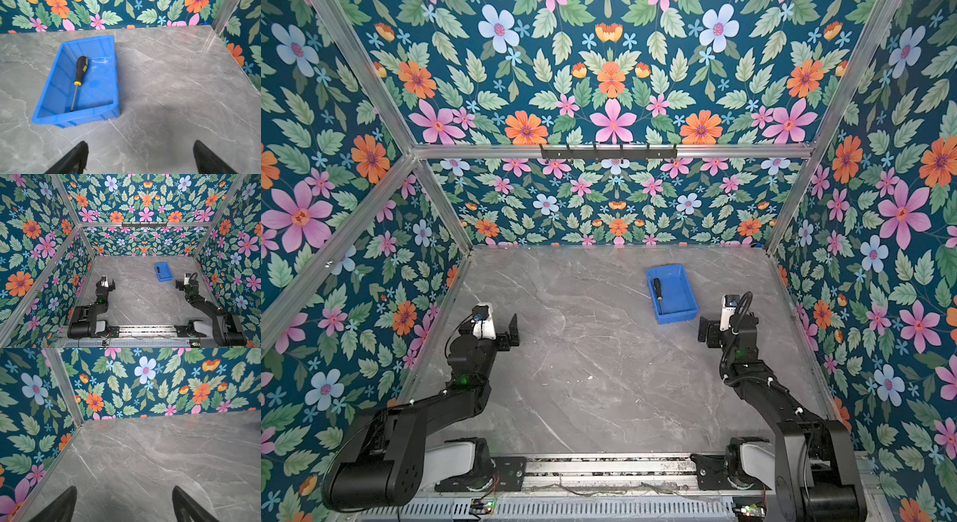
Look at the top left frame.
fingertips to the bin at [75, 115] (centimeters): 12
